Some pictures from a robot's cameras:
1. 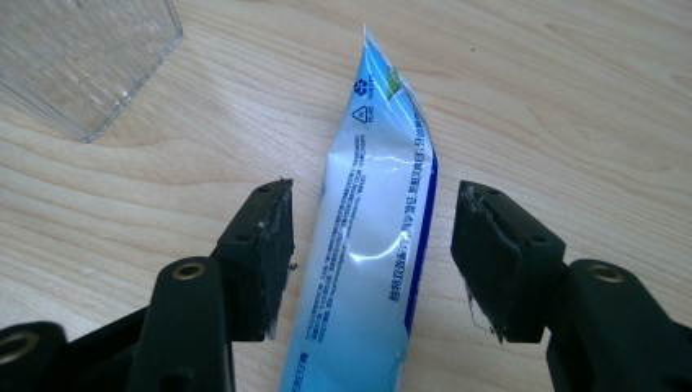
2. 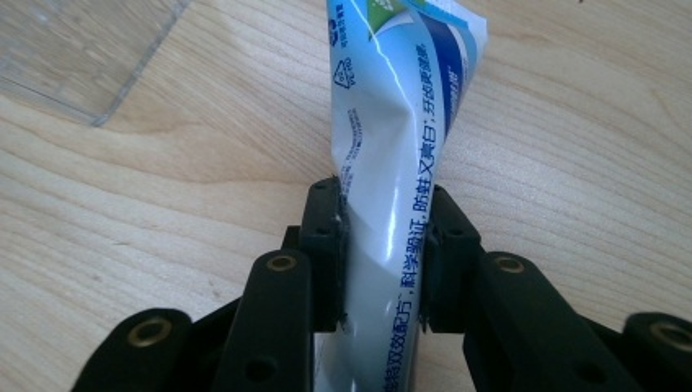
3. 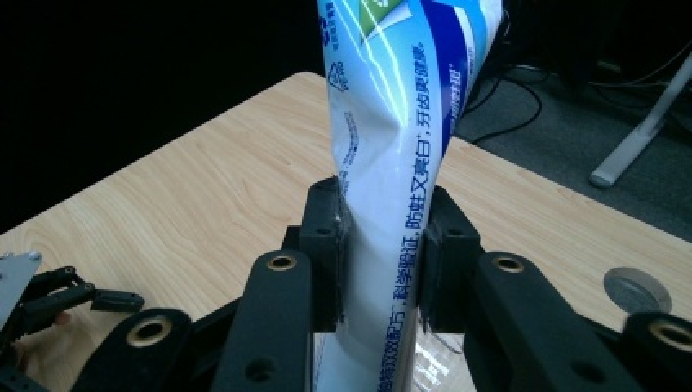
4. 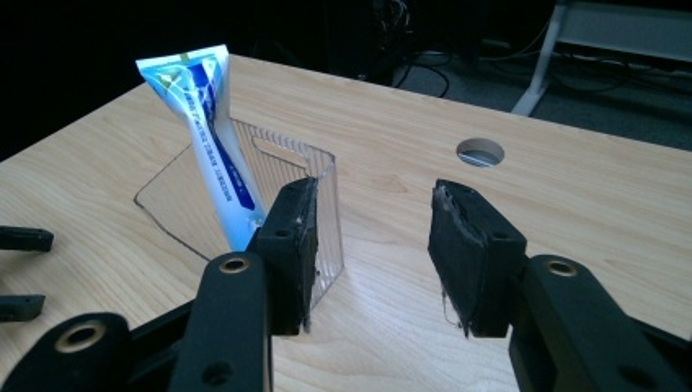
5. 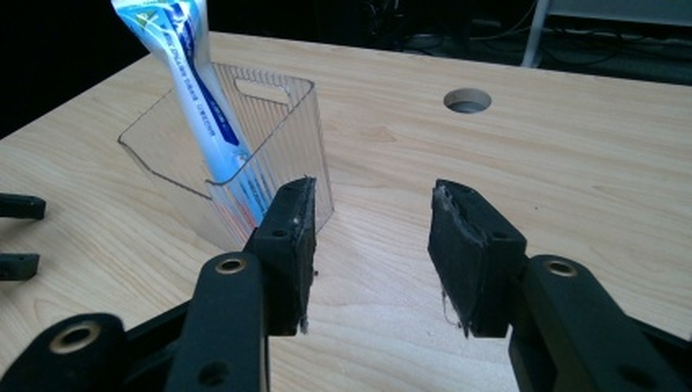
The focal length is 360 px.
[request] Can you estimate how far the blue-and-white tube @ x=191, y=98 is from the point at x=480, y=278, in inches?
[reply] about 8.4 inches
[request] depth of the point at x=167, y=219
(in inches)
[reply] about 12.8 inches
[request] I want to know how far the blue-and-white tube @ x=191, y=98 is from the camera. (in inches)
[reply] about 8.9 inches
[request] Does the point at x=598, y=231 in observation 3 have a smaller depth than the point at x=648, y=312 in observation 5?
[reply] no
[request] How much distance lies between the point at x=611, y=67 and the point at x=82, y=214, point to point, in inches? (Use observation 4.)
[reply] about 80.5 inches
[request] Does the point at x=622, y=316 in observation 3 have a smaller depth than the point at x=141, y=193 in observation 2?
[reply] no
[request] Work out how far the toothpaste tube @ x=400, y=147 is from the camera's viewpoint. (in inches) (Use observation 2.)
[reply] about 3.0 inches
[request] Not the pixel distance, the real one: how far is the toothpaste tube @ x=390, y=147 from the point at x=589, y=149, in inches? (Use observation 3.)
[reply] about 61.1 inches
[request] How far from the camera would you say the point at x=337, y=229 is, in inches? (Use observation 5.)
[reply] about 11.3 inches
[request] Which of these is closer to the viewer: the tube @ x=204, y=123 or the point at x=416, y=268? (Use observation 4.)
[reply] the tube @ x=204, y=123
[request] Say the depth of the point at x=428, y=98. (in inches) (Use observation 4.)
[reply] about 18.4 inches
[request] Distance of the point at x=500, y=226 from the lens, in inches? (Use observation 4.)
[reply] about 3.0 inches
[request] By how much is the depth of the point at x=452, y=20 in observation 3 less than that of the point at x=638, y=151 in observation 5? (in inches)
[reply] 8.7 inches
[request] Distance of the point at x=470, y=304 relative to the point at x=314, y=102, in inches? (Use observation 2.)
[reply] about 3.9 inches
